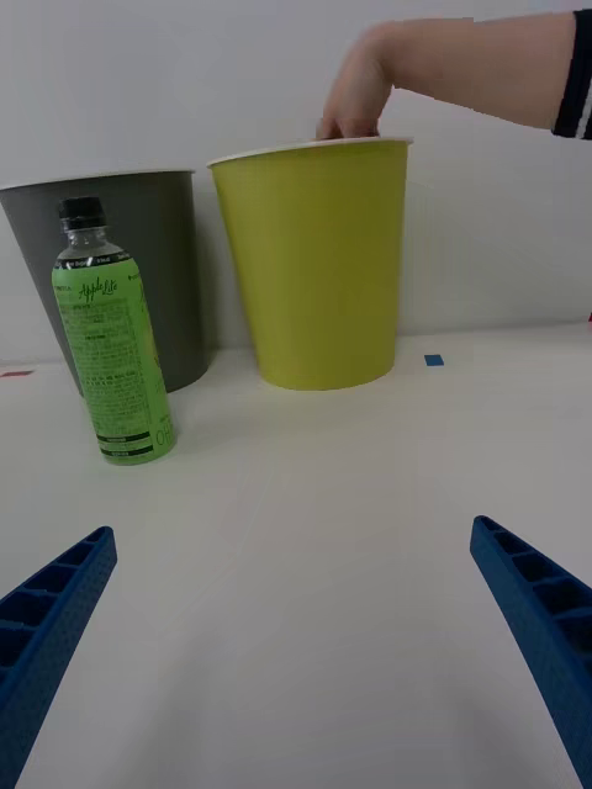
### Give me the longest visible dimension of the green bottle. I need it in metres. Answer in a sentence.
The overall length of the green bottle works out to 0.205 m.

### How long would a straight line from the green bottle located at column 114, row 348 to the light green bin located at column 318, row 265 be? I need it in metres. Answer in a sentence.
Measured point to point, the green bottle and the light green bin located at column 318, row 265 are 0.200 m apart.

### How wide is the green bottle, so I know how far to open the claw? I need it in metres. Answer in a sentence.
The green bottle measures 0.063 m across.

